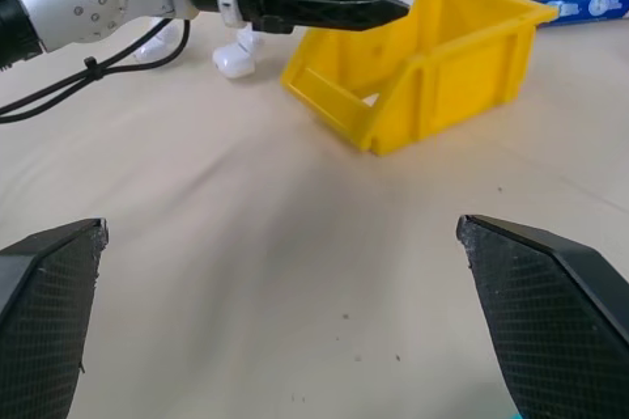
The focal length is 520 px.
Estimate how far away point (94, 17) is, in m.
0.30
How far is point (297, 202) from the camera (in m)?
0.37
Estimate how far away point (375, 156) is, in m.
0.40
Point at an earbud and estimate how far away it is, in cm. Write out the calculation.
Pixel: (233, 59)
Opposite edges: (232, 43), (254, 69)
Span in pixels = sqrt((254 - 232)^2 + (69 - 43)^2) = 34 px
True span: about 3.4 cm
Depth = focal length * true span / span in pixels = 520 * 3.4 / 34 = 52.0 cm
